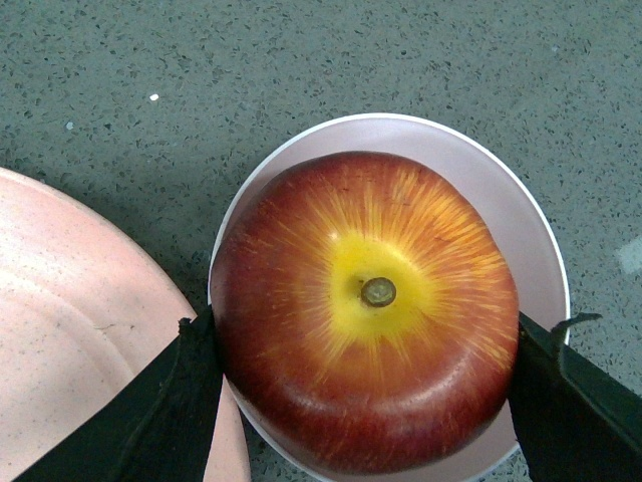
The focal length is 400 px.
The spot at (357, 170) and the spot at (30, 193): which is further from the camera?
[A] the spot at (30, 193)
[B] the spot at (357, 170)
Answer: A
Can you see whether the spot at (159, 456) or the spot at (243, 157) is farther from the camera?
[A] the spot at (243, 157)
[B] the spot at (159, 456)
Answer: A
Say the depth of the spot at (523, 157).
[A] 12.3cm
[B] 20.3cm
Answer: B
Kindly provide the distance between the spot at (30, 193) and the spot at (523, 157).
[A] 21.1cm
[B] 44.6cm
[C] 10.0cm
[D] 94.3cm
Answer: A
